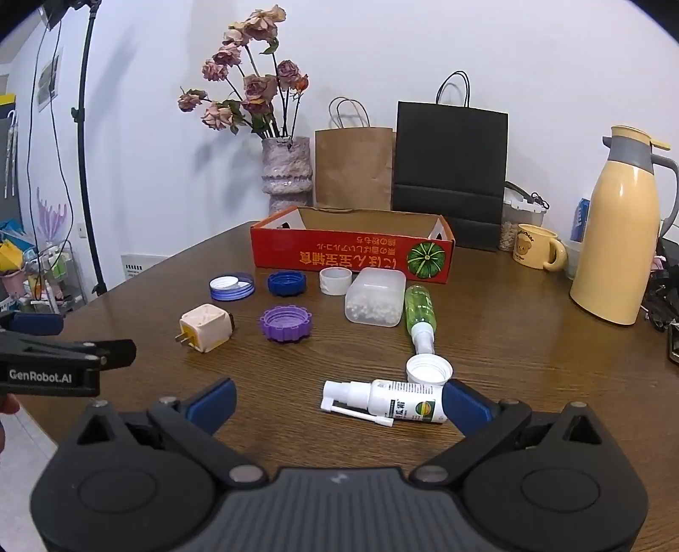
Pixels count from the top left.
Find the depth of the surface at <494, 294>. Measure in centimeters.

It's roughly 46.1 centimeters from the lens.

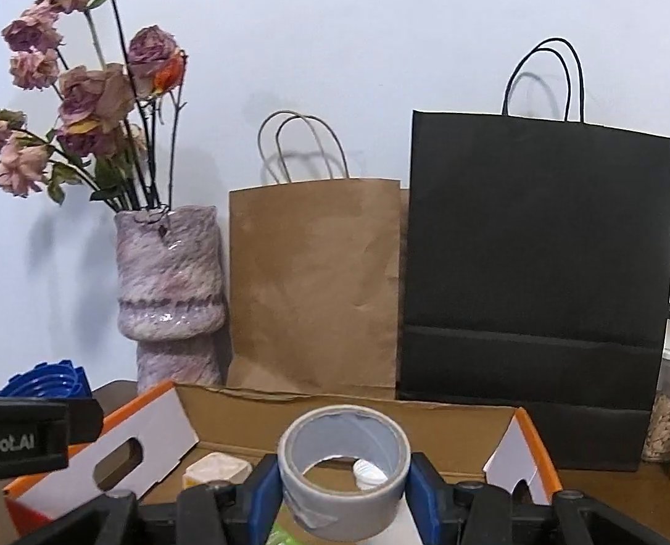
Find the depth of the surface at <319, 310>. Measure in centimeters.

It's roughly 49.7 centimeters from the lens.

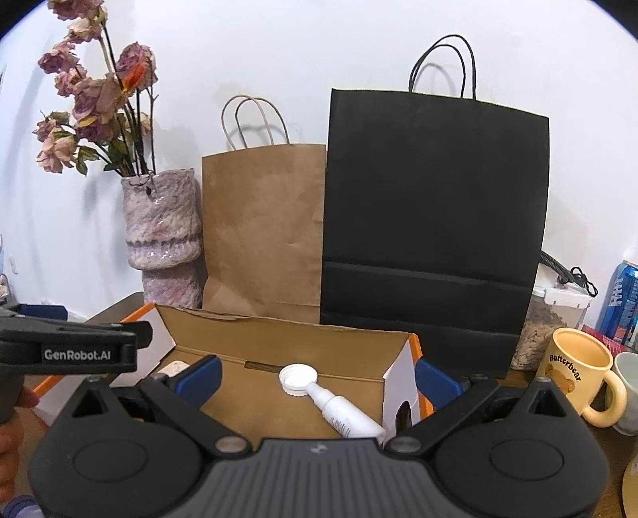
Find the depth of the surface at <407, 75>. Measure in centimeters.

It's roughly 33.5 centimeters from the lens.

